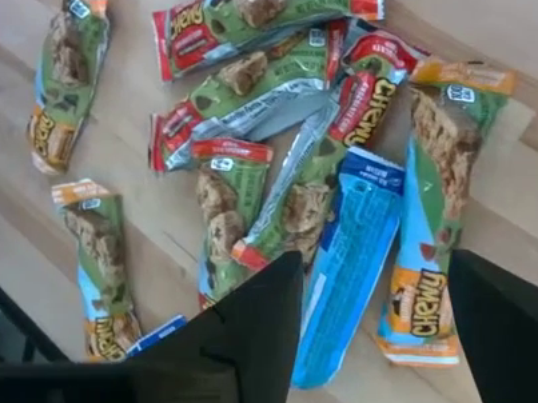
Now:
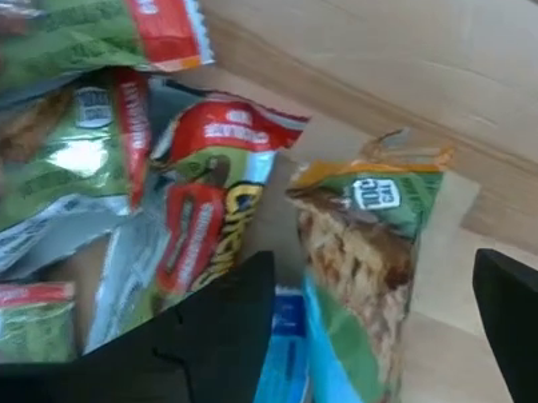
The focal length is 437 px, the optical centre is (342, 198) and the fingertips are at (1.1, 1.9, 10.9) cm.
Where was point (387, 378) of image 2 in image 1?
[450, 216]
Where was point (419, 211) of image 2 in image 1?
[487, 110]
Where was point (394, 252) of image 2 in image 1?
[465, 127]
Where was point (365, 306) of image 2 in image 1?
[441, 158]
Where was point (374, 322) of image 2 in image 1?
[446, 170]
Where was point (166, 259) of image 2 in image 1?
[334, 119]
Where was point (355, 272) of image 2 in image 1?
[439, 134]
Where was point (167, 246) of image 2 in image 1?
[337, 112]
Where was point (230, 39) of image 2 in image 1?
[394, 11]
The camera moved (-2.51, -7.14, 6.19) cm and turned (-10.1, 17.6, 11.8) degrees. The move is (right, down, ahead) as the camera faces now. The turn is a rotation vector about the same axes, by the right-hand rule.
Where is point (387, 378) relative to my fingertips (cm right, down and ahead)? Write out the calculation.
Match in image 1: (450, 216)
Lens distortion: small
Corrected for the turn = (450, 216) rotated by (10.1, -17.6, -11.8) degrees = (308, 131)
Shift in y = 131 - 378 = -247 px
Pixels from centre = 131 - 198 = -67 px
Depth = (focal length × move down - pixels from centre × move ahead) / shift = (437 × (-7.14) - (-67) × 6.19) / (-247) = (-3120.18 - (-414.73)) / (-247) = -2705.45 / (-247) = 11.0 cm
Right of the camera = (x - centre x) × depth / focal length = (387 - 342) × 11.0 / 437 = 1.1 cm
Down from the camera = (y - centre y) × depth / focal length = (378 - 198) × 11.0 / 437 = 4.5 cm
From the fingertips = (right, down, depth) - fingertips = (1.1, 4.5, 11.0) - (1.1, 1.9, 10.9) = (0.0, 2.6, 0.1) cm
If I closed now, would that point be between the fingertips? no
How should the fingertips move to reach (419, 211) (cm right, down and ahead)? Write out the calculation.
Match in image 1: (487, 110)
Lens distortion: small
Corrected for the turn = (487, 110) rotated by (10.1, -17.6, -11.8) degrees = (323, 17)
Shift in y = 17 - 211 = -194 px
Pixels from centre = 17 - 198 = -181 px
Depth = (focal length × move down - pixels from centre × move ahead) / shift = (437 × (-7.14) - (-181) × 6.19) / (-194) = (-3120.18 - (-1120.39)) / (-194) = -1999.79 / (-194) = 10.3 cm
Right of the camera = (x - centre x) × depth / focal length = (419 - 342) × 10.3 / 437 = 1.8 cm
Down from the camera = (y - centre y) × depth / focal length = (211 - 198) × 10.3 / 437 = 0.3 cm
From the fingertips = (right, down, depth) - fingertips = (1.8, 0.3, 10.3) - (1.1, 1.9, 10.9) = (0.7, -1.6, -0.6) cm
If I closed now, would that point be between the fingertips? maybe
